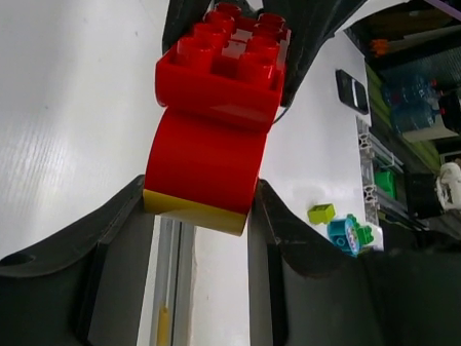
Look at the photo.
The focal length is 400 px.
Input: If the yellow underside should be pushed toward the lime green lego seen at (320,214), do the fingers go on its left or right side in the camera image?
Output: left
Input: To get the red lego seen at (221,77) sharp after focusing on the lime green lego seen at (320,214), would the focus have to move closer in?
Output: yes
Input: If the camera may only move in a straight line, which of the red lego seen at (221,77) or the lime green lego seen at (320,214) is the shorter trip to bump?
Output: the red lego
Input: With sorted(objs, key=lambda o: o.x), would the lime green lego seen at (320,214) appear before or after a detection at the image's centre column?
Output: after
